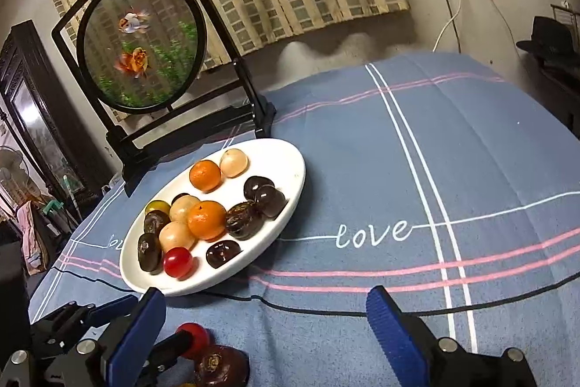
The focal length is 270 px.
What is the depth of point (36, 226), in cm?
147.1
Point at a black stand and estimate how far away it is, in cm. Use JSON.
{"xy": [138, 159], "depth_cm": 58.8}
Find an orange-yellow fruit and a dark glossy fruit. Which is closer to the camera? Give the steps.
Orange-yellow fruit: at (204, 175), depth ~ 36.6 cm
Dark glossy fruit: at (223, 251), depth ~ 23.1 cm
Compare the depths: 23.1 < 36.6
Closer to the camera: dark glossy fruit
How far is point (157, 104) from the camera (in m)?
0.48
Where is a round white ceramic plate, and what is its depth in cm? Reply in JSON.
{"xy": [275, 159], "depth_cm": 33.5}
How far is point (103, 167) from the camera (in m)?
1.52
